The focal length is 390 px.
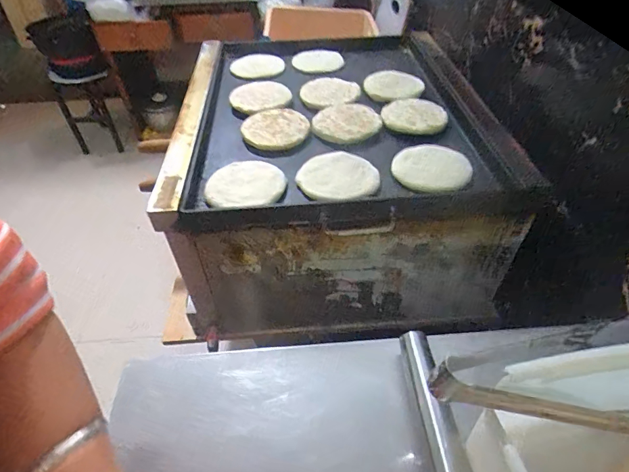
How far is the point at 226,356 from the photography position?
45.3 cm

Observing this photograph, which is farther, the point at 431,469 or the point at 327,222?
the point at 327,222

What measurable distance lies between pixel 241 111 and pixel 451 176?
1.426 feet

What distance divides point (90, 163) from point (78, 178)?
101 millimetres

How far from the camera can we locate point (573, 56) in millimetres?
609

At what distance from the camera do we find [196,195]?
615mm

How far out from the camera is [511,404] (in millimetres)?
282

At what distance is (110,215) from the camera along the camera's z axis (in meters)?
2.047

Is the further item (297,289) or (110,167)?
(110,167)

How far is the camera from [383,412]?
39.8cm

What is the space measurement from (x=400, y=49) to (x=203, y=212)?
59.4 cm

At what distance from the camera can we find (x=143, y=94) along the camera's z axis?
198.6 cm

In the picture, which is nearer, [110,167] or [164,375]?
[164,375]

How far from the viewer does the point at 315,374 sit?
42.9 cm

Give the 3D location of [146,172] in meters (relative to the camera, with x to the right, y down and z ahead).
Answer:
(-0.853, -0.321, 1.998)

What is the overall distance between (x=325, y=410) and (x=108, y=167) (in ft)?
6.526

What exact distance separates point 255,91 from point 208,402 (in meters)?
0.646

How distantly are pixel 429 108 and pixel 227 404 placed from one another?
61.7 centimetres

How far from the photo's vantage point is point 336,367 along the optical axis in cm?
43.1

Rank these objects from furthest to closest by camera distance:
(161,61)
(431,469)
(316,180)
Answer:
(161,61) → (316,180) → (431,469)

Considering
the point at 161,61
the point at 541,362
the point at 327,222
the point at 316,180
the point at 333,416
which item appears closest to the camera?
the point at 541,362

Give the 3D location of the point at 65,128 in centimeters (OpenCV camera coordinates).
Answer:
(-126.6, -54.4, 200.0)

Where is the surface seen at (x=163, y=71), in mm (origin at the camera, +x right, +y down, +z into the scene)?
(-716, -780, 1866)
